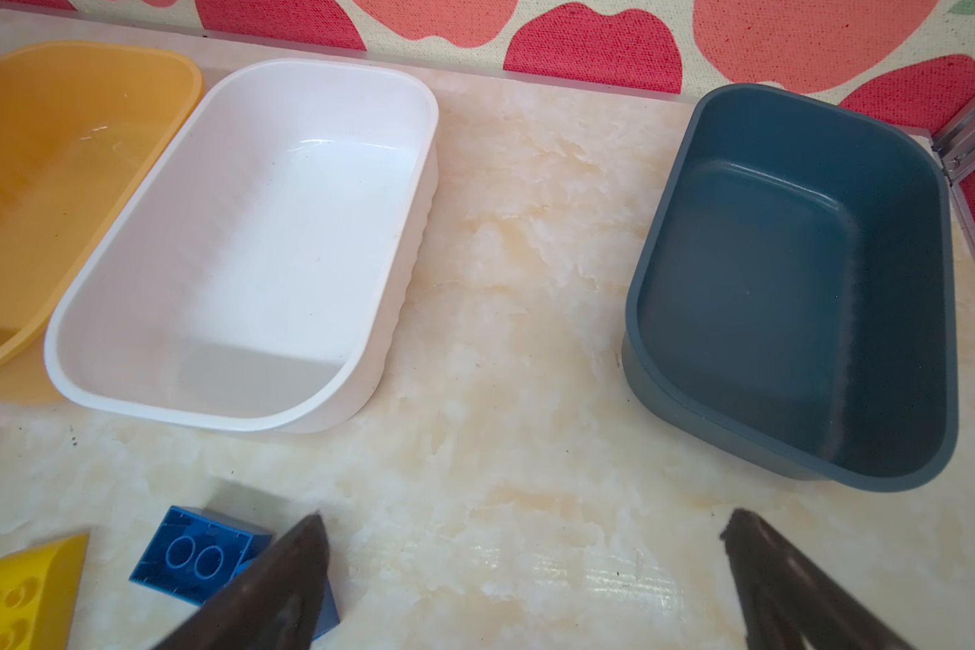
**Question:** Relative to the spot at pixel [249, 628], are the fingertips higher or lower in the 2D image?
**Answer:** higher

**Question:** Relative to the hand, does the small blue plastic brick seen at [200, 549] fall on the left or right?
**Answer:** left

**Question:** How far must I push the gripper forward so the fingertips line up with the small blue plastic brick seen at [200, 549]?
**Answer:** 7.1 cm

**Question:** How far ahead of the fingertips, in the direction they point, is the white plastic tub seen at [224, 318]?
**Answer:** 18.2 cm

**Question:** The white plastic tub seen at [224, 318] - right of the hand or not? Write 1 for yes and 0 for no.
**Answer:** 0

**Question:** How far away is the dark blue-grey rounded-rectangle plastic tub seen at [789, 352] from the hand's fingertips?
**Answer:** 25.4 cm

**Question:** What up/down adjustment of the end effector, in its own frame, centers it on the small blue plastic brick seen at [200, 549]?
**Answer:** 10.8 cm down

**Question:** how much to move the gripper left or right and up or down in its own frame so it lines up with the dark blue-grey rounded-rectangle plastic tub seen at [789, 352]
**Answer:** 17.8 cm right; 6.5 cm down

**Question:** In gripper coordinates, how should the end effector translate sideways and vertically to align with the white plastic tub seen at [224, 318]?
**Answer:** 19.9 cm left; 4.6 cm down

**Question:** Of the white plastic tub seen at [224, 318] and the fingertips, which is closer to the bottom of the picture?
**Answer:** the fingertips

